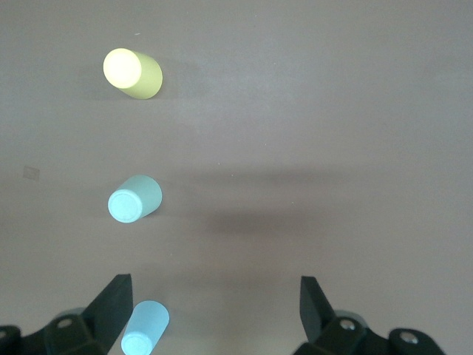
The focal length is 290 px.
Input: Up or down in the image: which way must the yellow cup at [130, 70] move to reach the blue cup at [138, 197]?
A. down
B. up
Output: A.
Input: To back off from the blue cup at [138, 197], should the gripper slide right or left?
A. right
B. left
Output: A.
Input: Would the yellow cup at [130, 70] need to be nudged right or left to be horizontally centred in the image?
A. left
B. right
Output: B.
